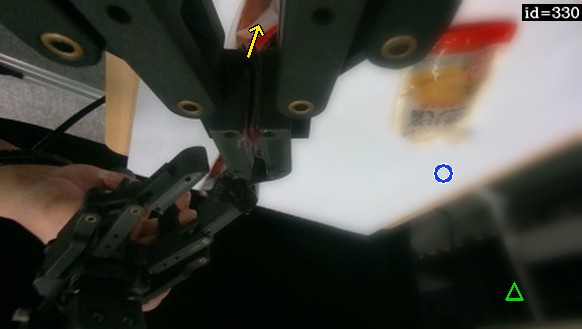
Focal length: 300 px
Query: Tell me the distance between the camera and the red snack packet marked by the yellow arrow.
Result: 4.0 in
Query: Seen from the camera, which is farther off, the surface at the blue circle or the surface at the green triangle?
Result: the surface at the green triangle
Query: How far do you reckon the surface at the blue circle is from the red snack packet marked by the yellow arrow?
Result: 17.3 in
